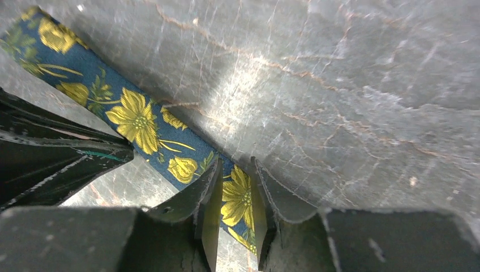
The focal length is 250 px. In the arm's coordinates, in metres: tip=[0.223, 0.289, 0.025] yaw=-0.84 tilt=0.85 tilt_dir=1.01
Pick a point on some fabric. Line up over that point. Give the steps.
Fabric: pixel (45, 47)
Where the gripper would land: (244, 159)
Offset right in the image ≈ -0.117 m
Offset up in the image ≈ 0.073 m
Image right, in the arm's axes = (cos(yaw), sin(yaw)) = (cos(-0.84), sin(-0.84)) = (0.667, -0.745)
Image up, in the arm's axes = (-sin(yaw), cos(yaw)) = (0.745, 0.667)
Move = offset right * image right + offset up * image up = -0.117 * (0.667, -0.745) + 0.073 * (0.745, 0.667) = (-0.024, 0.136) m
New position = tip + move = (0.223, 0.289) + (-0.024, 0.136) = (0.199, 0.425) m
Length of the move = sqrt((-0.024)^2 + 0.136^2) = 0.138 m
Lined up before the move (within 0.02 m)? 0.138 >= 0.02, so no
